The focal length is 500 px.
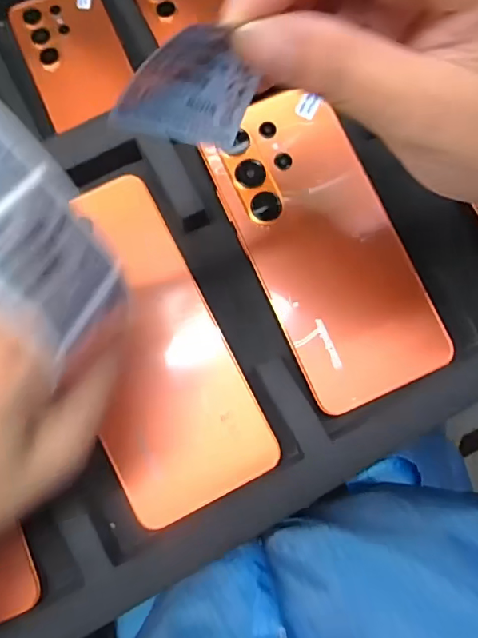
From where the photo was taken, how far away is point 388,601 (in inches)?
9.80

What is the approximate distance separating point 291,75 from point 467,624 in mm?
233

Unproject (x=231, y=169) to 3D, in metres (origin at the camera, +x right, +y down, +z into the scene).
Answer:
(-0.004, -0.080, 0.270)

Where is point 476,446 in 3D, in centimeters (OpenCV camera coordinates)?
(53.9, 28.9, 113.8)

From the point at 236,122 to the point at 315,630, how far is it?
0.24 m

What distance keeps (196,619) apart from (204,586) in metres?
0.02

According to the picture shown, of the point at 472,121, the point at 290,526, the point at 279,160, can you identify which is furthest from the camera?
the point at 290,526

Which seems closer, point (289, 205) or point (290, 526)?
point (289, 205)

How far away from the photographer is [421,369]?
0.842 feet

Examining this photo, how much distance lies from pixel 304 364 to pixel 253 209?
86 millimetres

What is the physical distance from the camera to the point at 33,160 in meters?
0.14

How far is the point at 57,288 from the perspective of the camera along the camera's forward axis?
0.461 ft

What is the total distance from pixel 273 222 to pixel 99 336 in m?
0.12

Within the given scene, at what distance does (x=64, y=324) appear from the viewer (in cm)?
14.2

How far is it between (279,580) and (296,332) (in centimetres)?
14.4

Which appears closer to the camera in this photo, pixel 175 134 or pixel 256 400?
pixel 175 134

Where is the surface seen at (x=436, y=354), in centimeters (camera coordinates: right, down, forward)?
(10.1, 1.8, 25.8)

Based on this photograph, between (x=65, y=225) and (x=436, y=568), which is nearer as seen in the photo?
(x=65, y=225)

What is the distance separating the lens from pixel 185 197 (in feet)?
0.84

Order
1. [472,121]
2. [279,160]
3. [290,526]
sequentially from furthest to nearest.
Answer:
[290,526] → [279,160] → [472,121]

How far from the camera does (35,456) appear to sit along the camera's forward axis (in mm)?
160

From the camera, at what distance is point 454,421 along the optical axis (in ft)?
3.78

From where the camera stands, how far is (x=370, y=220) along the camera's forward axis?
27.0 cm
